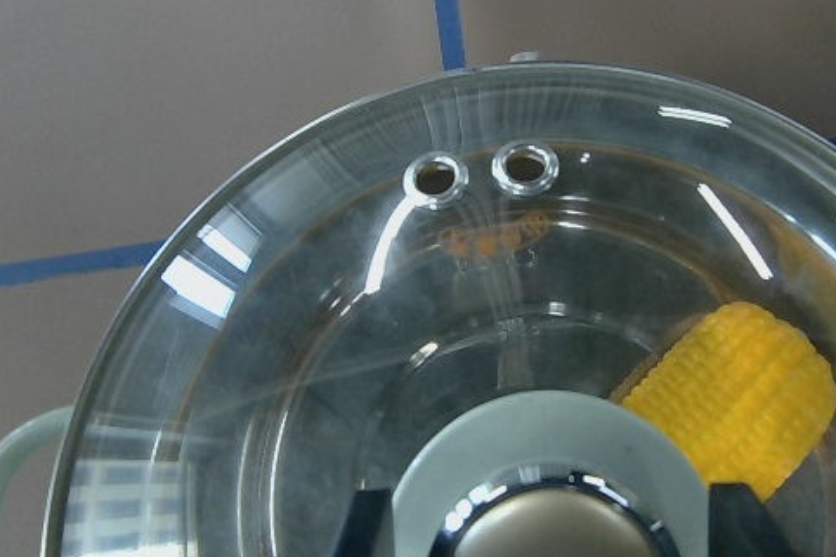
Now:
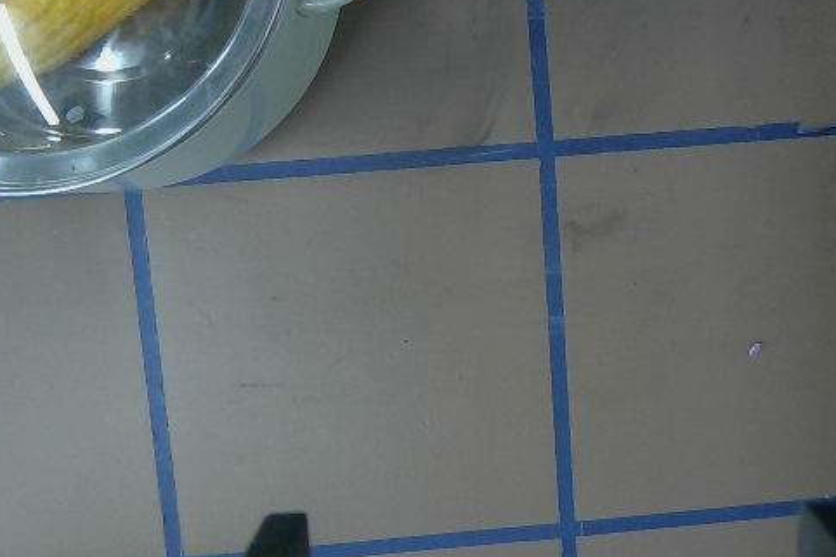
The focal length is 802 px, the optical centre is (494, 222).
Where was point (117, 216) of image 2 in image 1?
out of view
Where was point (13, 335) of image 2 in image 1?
out of view
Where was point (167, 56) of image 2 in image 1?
out of view
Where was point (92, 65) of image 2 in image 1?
out of view
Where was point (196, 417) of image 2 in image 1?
out of view
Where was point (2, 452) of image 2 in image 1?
out of view
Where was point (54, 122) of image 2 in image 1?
out of view
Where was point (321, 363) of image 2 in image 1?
out of view
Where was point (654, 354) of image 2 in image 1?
out of view
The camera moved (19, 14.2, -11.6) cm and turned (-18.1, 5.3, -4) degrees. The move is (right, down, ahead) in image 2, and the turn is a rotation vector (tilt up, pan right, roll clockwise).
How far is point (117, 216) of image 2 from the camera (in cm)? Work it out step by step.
Match in image 1: out of view, so can't triangulate
Depth ≈ 46.8 cm
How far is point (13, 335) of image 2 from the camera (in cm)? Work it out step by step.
Match in image 1: out of view, so can't triangulate
Depth ≈ 47.4 cm
